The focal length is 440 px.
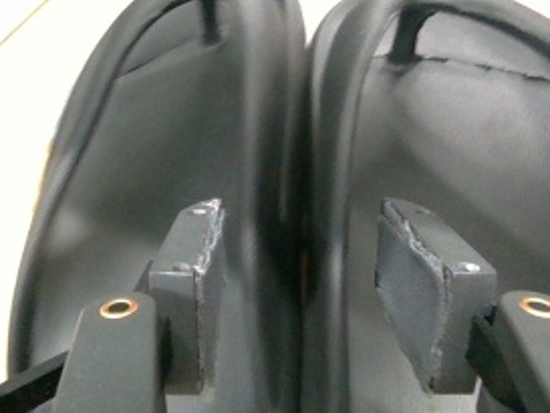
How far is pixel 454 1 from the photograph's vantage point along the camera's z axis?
200 millimetres

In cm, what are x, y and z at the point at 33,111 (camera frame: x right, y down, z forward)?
(-14.1, -5.5, 25.2)

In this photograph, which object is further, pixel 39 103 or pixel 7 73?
pixel 7 73

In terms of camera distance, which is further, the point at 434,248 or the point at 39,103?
the point at 39,103

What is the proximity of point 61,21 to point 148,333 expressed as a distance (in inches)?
11.77

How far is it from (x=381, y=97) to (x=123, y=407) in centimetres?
18.4

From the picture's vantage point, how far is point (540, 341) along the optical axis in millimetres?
63

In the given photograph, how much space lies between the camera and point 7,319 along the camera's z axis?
184 mm

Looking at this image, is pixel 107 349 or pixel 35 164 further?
pixel 35 164

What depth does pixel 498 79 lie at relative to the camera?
0.209m

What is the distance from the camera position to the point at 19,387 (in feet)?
0.208

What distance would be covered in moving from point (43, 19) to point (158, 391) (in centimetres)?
32.5

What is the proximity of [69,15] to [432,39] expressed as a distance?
237 millimetres

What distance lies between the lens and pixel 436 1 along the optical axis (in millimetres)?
198

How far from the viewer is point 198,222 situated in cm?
9.0

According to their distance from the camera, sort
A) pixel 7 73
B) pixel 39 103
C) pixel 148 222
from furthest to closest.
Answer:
pixel 7 73, pixel 39 103, pixel 148 222

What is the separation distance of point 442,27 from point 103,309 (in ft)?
0.671

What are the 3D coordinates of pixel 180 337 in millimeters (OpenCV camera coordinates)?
(-16, 22, 74)

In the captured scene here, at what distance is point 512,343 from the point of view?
6.4 cm

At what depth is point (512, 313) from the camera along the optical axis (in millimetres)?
69

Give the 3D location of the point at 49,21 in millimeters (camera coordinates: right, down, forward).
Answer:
(-155, -127, 297)

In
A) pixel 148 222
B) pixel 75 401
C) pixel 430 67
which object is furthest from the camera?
pixel 430 67

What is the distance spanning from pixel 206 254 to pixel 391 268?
40 millimetres
